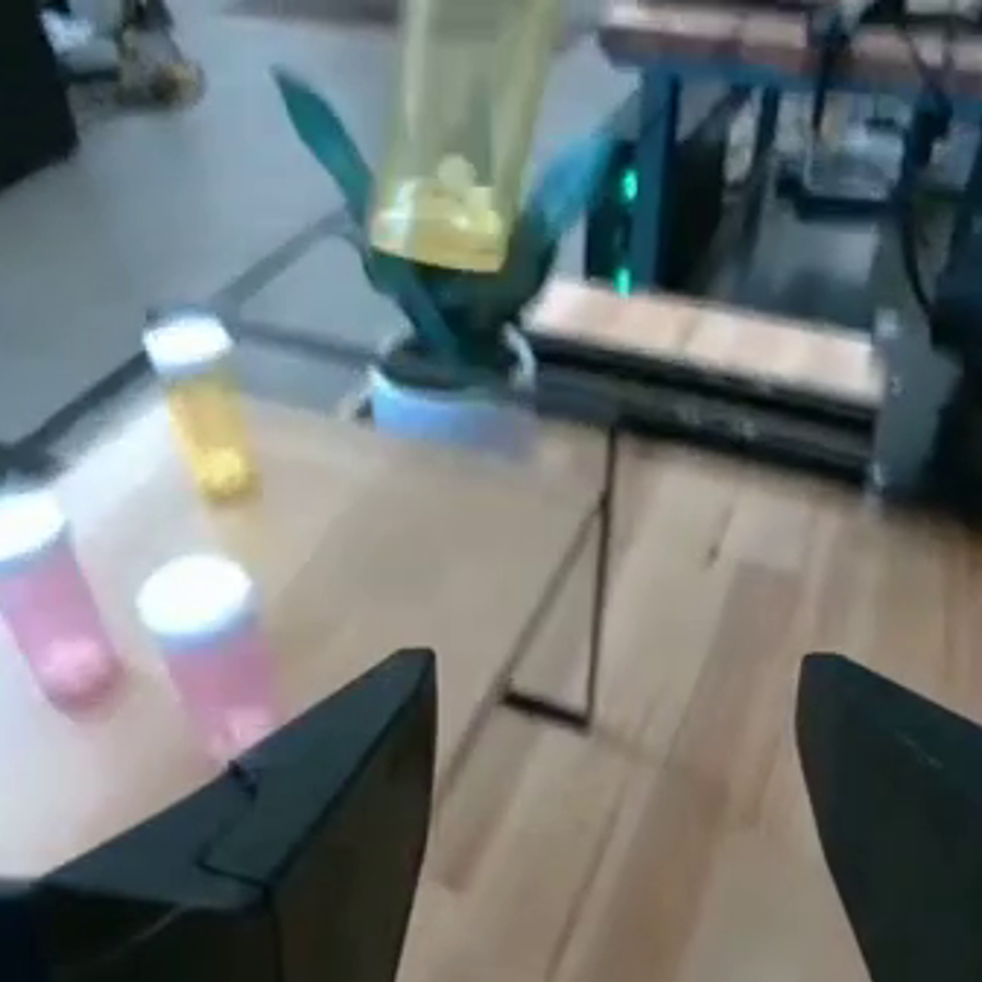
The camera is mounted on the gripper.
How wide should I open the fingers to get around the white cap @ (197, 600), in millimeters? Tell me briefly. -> About 27 mm, judging by the image.
